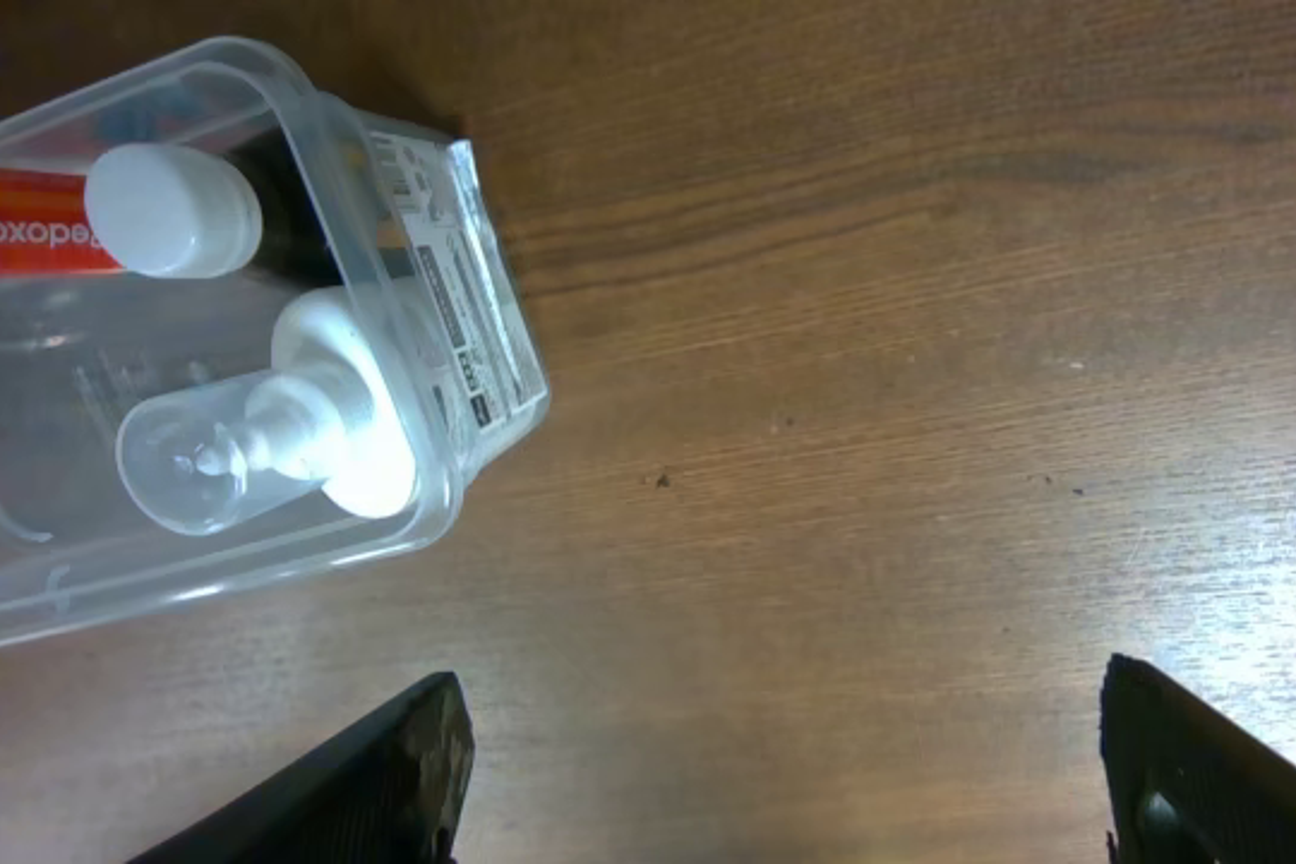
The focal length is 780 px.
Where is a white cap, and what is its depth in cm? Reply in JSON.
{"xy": [171, 205], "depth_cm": 17.6}
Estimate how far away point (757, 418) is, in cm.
29.0
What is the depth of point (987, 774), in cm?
31.4
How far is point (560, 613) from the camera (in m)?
0.326
